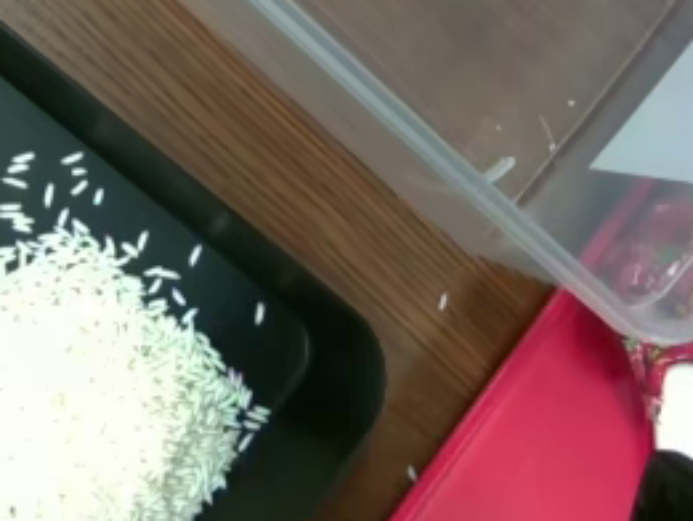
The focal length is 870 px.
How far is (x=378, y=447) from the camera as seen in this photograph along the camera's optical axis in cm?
30.1

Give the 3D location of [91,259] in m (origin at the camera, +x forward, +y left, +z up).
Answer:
(0.260, 0.079, 0.000)

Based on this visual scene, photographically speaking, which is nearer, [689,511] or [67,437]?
[689,511]

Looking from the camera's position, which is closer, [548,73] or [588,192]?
[588,192]

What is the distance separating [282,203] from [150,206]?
0.143 ft

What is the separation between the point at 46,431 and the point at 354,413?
0.310ft

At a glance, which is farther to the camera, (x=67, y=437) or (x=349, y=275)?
(x=349, y=275)

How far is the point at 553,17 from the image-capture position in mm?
303

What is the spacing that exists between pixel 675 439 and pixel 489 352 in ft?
0.245

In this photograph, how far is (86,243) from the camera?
0.259 m

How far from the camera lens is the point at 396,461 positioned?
303 mm

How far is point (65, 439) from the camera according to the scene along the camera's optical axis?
263 millimetres

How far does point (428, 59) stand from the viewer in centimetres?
29.0

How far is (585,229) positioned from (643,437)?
108 mm

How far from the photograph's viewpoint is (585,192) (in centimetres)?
27.7

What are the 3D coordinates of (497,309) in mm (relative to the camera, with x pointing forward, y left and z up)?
(309, -51, -16)

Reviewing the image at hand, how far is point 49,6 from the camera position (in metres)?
0.251
